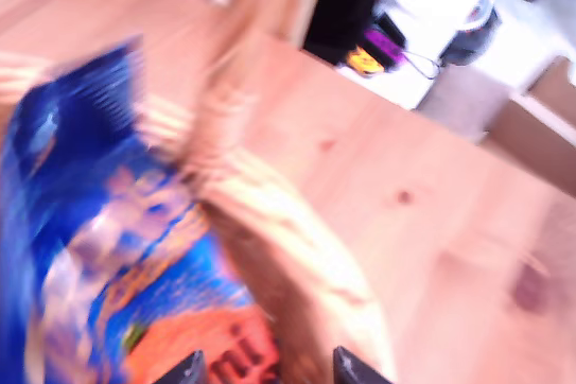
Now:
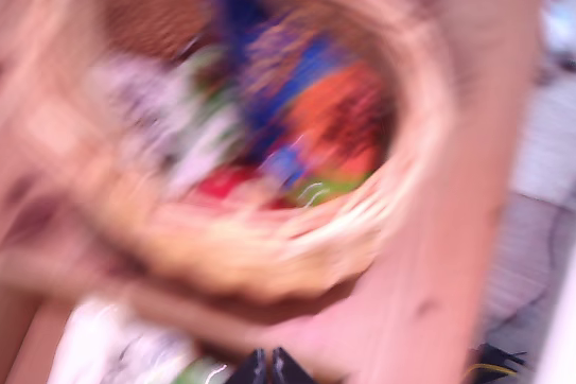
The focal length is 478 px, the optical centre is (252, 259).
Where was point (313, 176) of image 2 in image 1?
out of view
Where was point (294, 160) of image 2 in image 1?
out of view
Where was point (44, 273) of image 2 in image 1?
out of view
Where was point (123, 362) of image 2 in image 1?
out of view
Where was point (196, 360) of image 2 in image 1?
out of view
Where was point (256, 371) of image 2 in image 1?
on the gripper
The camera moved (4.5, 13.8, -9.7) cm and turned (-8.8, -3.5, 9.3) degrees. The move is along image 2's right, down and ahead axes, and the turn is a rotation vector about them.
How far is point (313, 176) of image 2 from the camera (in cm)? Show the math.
Same point in image 1: out of view, so can't triangulate
Depth ≈ 26.5 cm
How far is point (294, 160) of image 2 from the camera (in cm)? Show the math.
Same point in image 1: out of view, so can't triangulate
Depth ≈ 26.4 cm
